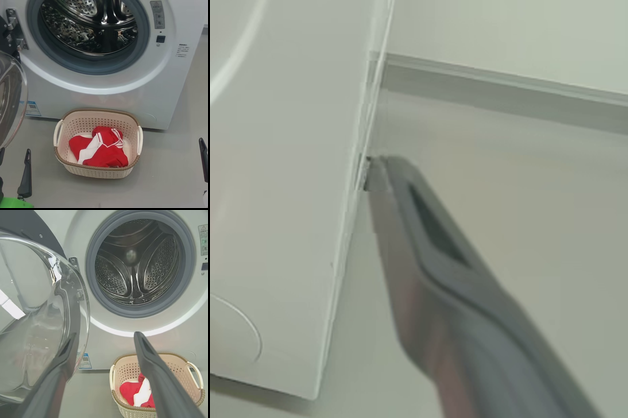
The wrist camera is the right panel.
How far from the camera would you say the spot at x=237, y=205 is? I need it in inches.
roughly 17.8 inches
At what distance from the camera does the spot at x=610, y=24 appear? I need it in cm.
roughly 99.8 centimeters
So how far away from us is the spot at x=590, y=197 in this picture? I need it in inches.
roughly 38.3 inches
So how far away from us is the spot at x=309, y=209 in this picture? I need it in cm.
roughly 45.1 centimeters
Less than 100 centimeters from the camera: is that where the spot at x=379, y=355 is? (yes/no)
yes
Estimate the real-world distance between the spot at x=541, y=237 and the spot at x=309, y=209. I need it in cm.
roughly 48.4 centimeters
